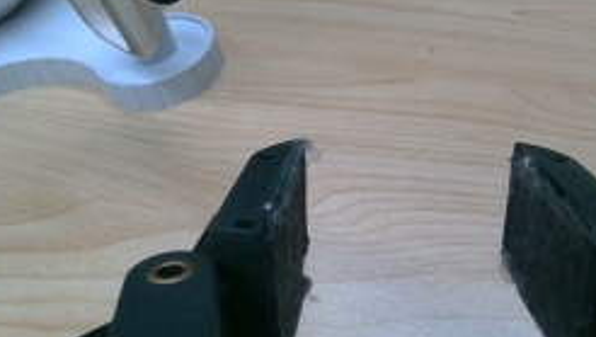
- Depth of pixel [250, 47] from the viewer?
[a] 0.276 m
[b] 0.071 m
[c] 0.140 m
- a
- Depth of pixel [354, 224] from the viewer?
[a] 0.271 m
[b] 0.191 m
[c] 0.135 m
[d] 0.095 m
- b
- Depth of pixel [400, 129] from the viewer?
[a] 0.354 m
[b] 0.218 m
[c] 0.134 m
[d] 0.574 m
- b
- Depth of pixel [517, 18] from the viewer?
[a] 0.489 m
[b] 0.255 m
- b
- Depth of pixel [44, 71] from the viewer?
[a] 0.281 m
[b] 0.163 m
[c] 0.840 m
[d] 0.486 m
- a
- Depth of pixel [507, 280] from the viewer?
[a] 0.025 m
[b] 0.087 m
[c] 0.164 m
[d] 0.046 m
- c
